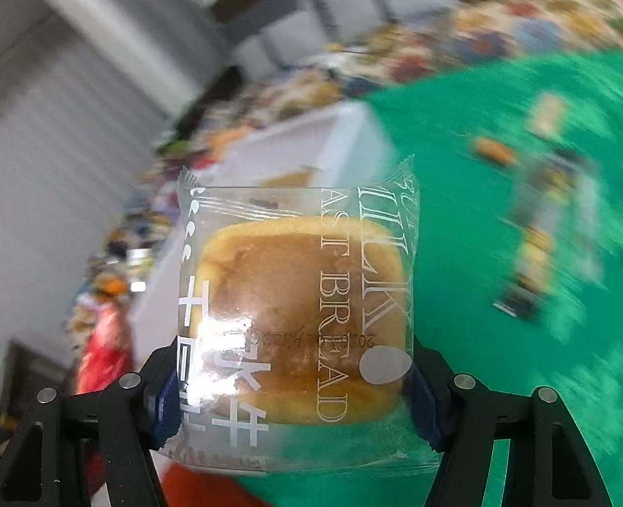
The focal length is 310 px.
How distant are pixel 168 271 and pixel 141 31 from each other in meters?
1.690

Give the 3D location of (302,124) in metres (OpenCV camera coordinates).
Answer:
(-0.013, -0.202, 0.455)

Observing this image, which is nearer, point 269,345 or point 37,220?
point 269,345

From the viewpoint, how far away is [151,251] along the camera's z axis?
839mm

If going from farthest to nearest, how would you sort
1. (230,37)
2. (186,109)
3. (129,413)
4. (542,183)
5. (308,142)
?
(186,109)
(230,37)
(308,142)
(542,183)
(129,413)

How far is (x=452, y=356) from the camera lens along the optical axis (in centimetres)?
25.5

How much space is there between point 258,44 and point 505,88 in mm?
1288

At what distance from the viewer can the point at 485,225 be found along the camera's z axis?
303 mm

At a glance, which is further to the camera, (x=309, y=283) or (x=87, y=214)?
(x=87, y=214)

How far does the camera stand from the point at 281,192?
0.358 feet

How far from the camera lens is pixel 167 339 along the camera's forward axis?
490 millimetres

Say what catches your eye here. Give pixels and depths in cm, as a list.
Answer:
- green cloth-covered counter (527, 353): 21.1 cm
- square golden milk toast bread (298, 312): 8.6 cm

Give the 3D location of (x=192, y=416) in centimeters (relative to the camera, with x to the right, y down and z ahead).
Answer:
(-3.5, 4.9, 7.8)

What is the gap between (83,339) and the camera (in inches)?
33.96

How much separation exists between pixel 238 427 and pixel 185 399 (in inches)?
0.70

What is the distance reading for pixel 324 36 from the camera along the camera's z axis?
1131 millimetres

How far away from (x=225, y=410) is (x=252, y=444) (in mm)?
13

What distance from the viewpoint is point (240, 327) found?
0.085 m
